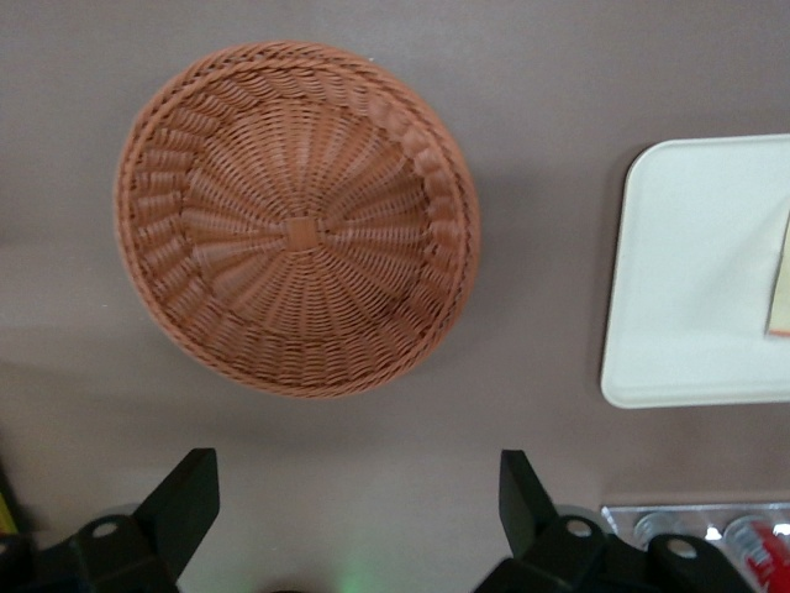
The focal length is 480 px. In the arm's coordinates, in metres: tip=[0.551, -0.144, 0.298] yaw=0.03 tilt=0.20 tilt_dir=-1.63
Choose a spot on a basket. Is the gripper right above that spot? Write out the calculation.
Basket: pixel (296, 235)
Spot straight below the gripper: (387, 246)
Gap right in the picture: about -0.080 m
Gap up in the picture: about 0.011 m
Picture right, in the arm's axes = (cos(yaw), sin(yaw)) = (cos(0.03), sin(0.03)) = (1.000, 0.030)
Picture up, in the arm's axes = (-sin(yaw), cos(yaw)) = (-0.030, 1.000)
Move = gap right * picture right + gap up * picture up = -0.080 * (1.000, 0.030) + 0.011 * (-0.030, 1.000) = (-0.080, 0.009) m
New position = tip + move = (0.551, -0.144) + (-0.080, 0.009) = (0.471, -0.135) m
Distance to move = sqrt((-0.080)^2 + 0.009^2) = 0.081 m
Lined up (within 0.02 m)? 0.081 >= 0.02, so no
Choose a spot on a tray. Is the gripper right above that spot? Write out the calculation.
Tray: pixel (691, 273)
Spot straight below the gripper: (387, 246)
Gap right in the picture: about 0.286 m
Gap up in the picture: about -0.032 m
Picture right, in the arm's axes = (cos(yaw), sin(yaw)) = (cos(0.03), sin(0.03)) = (1.000, 0.030)
Picture up, in the arm's axes = (-sin(yaw), cos(yaw)) = (-0.030, 1.000)
Move = gap right * picture right + gap up * picture up = 0.286 * (1.000, 0.030) + (-0.032) * (-0.030, 1.000) = (0.287, -0.023) m
New position = tip + move = (0.551, -0.144) + (0.287, -0.023) = (0.838, -0.167) m
Distance to move = sqrt(0.287^2 + (-0.023)^2) = 0.288 m
Lined up (within 0.02 m)? 0.288 >= 0.02, so no
